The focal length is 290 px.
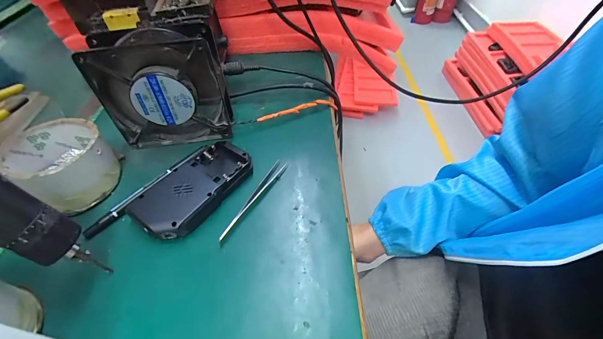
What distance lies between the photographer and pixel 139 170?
1.023ft

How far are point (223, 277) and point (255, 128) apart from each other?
0.575ft

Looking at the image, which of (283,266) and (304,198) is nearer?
(283,266)

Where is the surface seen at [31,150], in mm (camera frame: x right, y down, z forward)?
(-272, -19, 279)

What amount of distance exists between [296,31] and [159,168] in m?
0.283

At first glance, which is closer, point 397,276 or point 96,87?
point 96,87

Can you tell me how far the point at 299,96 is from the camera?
0.378 meters

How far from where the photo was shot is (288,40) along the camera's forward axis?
0.451m

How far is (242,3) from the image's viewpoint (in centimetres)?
42.1

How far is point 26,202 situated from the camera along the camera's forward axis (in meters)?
0.187

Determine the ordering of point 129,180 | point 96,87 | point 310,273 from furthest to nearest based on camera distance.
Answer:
point 129,180, point 96,87, point 310,273

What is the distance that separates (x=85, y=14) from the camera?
0.338 meters

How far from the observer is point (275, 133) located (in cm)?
35.4

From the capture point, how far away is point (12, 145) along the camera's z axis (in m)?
0.262

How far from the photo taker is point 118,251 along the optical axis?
9.76 inches

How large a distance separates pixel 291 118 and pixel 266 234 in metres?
0.157

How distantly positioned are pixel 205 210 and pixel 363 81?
140.9 cm

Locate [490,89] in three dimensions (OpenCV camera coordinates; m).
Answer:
(0.937, -0.398, 1.480)

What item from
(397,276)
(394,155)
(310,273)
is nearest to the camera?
(310,273)

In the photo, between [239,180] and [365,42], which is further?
[365,42]

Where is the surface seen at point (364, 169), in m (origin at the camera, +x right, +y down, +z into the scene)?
(0.338, -0.002, 1.581)

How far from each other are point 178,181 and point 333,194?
14.9 cm

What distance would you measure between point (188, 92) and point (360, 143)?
129.1 cm
